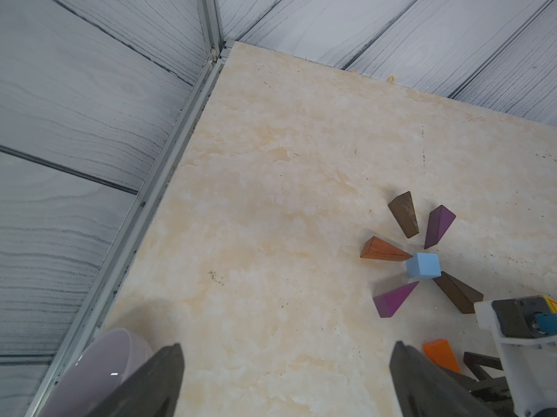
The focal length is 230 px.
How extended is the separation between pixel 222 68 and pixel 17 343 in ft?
1.602

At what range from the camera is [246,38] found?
0.504 m

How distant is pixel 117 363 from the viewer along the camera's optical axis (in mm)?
265

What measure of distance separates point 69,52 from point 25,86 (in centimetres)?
6.1

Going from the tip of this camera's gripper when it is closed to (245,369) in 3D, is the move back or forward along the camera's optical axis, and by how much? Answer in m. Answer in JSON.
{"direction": "forward", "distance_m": 0.187}

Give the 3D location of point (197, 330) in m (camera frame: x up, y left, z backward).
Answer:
(-0.147, 0.103, -0.292)

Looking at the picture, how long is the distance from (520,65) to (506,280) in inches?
14.60

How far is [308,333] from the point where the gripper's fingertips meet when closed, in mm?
232

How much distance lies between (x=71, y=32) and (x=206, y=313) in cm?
33.8

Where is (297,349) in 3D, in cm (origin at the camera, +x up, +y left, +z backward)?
(-17.0, -2.5, -29.1)

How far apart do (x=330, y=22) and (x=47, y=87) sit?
43.5 centimetres

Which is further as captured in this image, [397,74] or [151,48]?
[397,74]

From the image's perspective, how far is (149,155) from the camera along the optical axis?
1.359ft

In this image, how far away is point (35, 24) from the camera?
0.238 metres

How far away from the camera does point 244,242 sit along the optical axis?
34.1 cm

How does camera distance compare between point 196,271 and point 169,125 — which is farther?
point 169,125

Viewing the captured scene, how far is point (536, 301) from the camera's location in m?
0.201

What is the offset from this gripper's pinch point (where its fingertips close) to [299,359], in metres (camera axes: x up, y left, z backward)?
(-0.124, -0.026, -0.195)

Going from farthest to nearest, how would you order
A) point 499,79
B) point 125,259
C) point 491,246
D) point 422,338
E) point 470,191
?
point 499,79, point 470,191, point 491,246, point 125,259, point 422,338

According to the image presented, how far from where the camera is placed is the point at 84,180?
12.18 inches

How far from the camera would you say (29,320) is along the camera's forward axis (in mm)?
272

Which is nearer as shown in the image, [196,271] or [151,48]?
[196,271]

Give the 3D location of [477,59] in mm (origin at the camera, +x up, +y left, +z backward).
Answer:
(257, -367, -442)

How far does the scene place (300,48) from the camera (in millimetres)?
491

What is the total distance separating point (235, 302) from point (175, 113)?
1.143 ft

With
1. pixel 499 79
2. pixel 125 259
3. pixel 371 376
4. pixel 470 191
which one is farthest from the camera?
pixel 499 79

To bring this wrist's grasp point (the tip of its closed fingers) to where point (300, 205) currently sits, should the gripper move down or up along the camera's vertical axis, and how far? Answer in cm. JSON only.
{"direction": "up", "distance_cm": 5.8}
